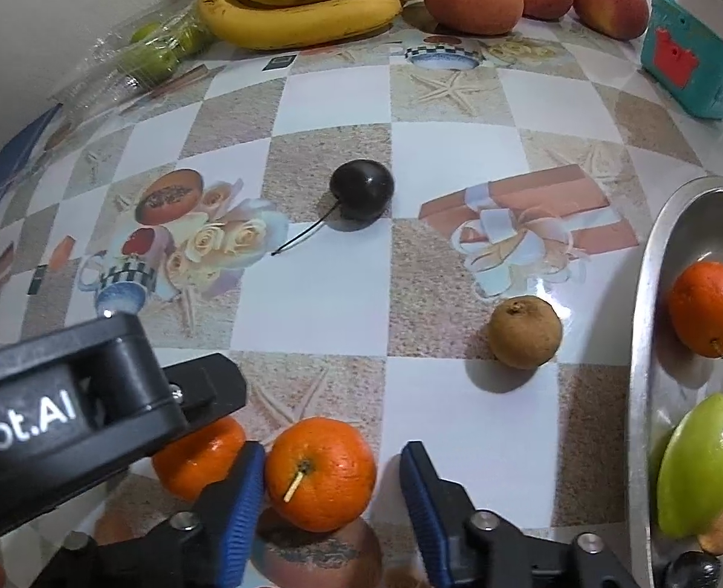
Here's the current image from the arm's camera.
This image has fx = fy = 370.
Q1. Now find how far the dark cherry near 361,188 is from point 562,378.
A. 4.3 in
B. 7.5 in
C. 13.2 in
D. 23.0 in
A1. A. 4.3 in

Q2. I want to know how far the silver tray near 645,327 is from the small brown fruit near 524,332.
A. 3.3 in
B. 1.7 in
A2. B. 1.7 in

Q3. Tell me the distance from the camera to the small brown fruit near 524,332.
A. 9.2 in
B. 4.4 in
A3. B. 4.4 in

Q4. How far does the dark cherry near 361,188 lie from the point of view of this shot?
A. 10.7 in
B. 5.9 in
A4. B. 5.9 in

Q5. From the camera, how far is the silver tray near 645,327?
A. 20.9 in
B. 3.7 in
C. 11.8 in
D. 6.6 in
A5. B. 3.7 in

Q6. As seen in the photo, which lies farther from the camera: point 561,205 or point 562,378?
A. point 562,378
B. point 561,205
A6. B. point 561,205

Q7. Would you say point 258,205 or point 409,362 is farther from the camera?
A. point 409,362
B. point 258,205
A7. B. point 258,205

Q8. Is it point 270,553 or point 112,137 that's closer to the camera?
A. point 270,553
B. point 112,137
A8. A. point 270,553

